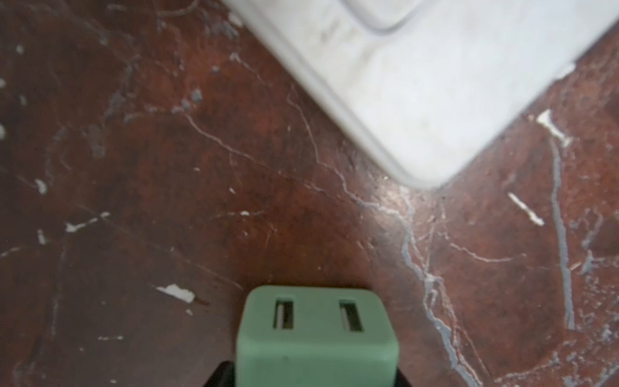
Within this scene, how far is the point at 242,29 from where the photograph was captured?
0.229ft

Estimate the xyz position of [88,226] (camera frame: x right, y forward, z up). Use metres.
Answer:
(-0.062, 0.083, -0.009)

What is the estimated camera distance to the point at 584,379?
0.11m

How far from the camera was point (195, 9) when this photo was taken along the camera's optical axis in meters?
0.07

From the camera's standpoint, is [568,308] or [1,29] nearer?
[1,29]

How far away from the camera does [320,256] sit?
88 mm

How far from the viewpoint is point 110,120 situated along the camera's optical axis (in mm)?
75

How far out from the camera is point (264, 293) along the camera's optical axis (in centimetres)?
8.6

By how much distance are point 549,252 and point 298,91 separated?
0.290 feet

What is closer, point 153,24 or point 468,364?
point 153,24

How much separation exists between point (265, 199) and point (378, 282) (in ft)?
0.14

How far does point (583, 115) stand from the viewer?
0.259 feet

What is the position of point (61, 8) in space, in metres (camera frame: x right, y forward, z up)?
(-0.054, 0.067, 0.038)

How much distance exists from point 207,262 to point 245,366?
0.099 ft

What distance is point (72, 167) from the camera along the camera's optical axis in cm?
7.8

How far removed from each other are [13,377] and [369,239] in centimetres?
12.8

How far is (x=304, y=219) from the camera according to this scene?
0.278ft

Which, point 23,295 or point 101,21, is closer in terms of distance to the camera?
point 101,21

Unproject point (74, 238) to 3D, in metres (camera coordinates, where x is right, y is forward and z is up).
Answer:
(-0.067, 0.084, -0.012)

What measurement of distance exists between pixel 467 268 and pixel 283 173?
6.3cm

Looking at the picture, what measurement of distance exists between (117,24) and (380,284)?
93 mm
